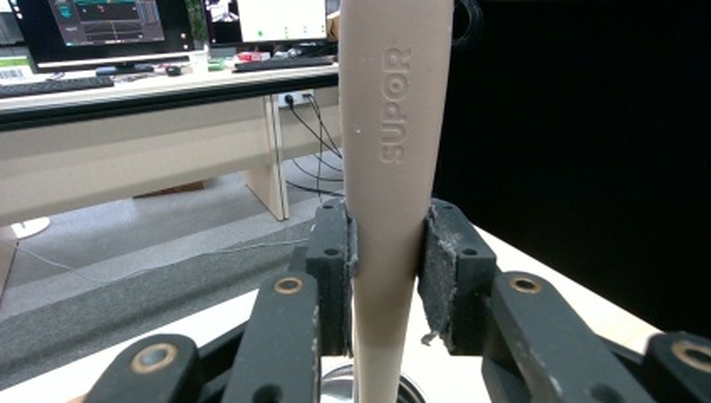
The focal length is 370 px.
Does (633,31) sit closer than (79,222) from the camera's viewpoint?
Yes

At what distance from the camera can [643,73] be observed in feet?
2.62

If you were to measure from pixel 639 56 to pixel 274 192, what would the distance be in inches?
62.94

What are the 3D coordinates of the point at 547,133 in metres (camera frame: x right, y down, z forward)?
(0.534, -0.191, 1.010)

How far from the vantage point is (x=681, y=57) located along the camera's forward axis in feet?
2.44

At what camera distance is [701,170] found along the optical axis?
0.75 m

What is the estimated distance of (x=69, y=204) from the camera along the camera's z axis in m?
1.43

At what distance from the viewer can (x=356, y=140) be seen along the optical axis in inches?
3.32

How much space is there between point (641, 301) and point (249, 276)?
1.39 metres

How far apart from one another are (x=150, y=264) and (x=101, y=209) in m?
0.76

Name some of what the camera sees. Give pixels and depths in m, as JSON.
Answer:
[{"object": "pale wooden worktop", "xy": [577, 294], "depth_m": 0.528}, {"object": "beige utensil handle", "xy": [393, 168], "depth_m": 0.087}, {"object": "long light desk", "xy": [143, 125], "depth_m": 1.454}, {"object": "black backdrop", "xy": [587, 125], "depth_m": 0.917}]

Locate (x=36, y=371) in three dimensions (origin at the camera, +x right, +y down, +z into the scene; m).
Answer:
(-1.056, 0.561, 1.196)

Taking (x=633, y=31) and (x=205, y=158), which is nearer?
(x=633, y=31)

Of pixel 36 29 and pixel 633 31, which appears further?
pixel 36 29

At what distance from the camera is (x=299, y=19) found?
1.94m

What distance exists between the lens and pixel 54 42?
1.53 m

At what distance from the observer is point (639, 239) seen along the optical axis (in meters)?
0.88

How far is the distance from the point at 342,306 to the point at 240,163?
1.76 meters
